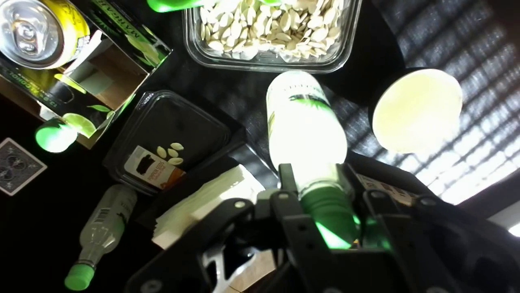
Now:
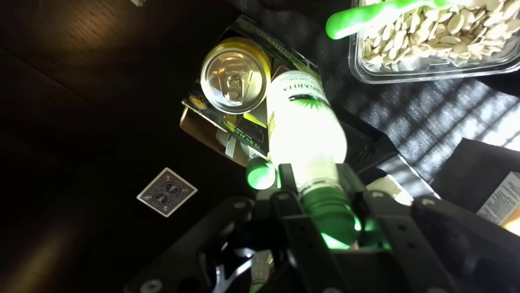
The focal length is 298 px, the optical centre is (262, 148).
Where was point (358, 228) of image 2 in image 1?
moved
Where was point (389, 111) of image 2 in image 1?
[245, 103]
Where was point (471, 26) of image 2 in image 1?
[298, 26]
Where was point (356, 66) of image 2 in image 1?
[191, 46]
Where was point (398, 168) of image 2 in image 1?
[249, 158]
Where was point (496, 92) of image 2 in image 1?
[339, 97]
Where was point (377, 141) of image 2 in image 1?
[235, 132]
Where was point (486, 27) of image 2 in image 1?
[310, 29]
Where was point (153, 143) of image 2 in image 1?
out of view
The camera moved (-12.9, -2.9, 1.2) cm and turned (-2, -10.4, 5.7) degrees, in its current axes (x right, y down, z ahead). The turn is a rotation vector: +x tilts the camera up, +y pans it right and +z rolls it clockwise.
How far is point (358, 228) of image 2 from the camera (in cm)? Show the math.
In image 1: it moved, so can't triangulate
Depth by eye ≈ 13.3 cm
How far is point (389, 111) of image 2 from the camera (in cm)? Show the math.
In image 1: (245, 103)
Lens distortion: small
With the camera's turn undone = (245, 103) rotated by (2, 10.4, -5.7) degrees = (294, 91)
Parallax in x = 294 − 389 = -95 px
Pixels from centre = 294 − 262 = 32 px
Depth = (focal length × move right − pixels from centre × move ahead) ÷ parallax = (298 × (-12.9) − 32 × 1.2) ÷ (-95) = (-3844.2 − 38.4) ÷ (-95) = -3882.6 ÷ (-95) = 40.9 cm
